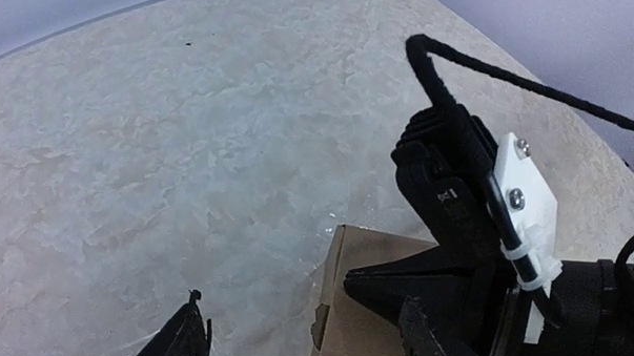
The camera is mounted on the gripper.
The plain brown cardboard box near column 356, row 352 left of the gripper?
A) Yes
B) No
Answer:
B
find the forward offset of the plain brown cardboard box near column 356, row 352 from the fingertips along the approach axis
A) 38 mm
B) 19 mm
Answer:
A
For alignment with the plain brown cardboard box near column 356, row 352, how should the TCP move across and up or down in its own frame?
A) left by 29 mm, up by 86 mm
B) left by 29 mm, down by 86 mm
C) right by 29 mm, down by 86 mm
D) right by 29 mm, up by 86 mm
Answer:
C
